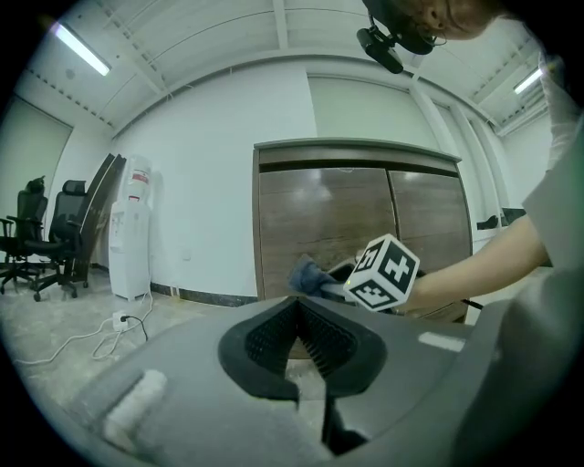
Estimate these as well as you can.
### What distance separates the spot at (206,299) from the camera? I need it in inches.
34.2

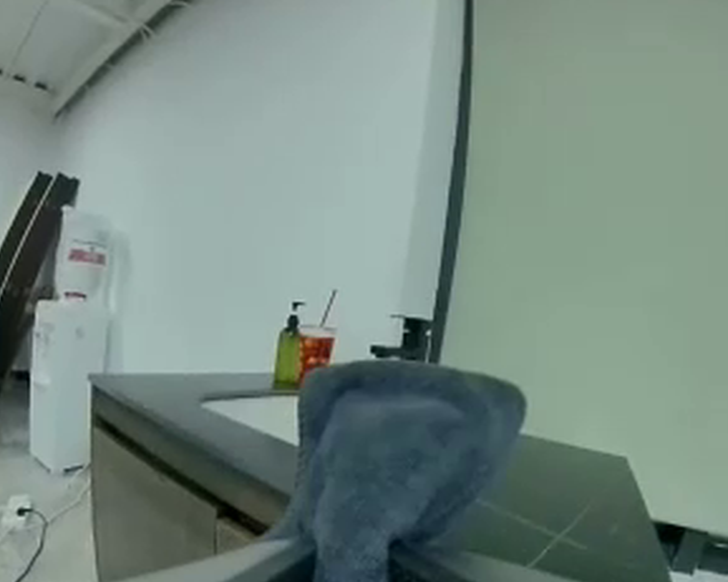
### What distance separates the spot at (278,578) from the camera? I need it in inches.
2.8

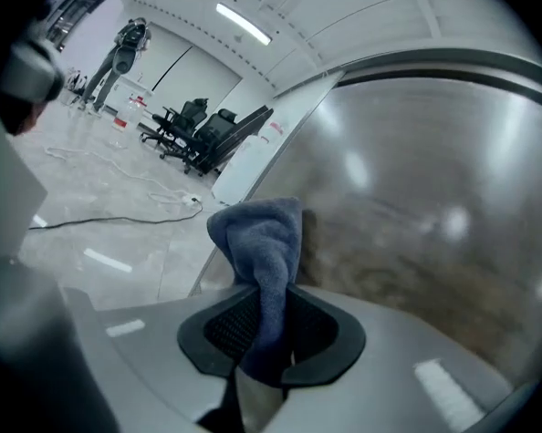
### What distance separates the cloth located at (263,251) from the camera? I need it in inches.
3.9

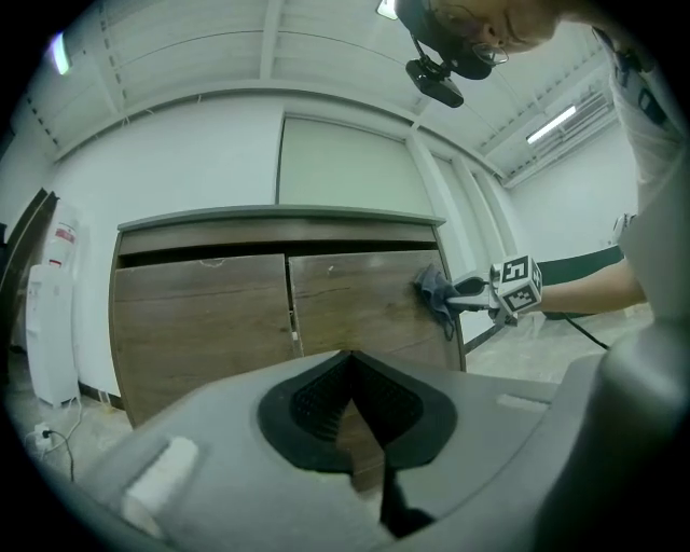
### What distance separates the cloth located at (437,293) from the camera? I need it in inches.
12.5

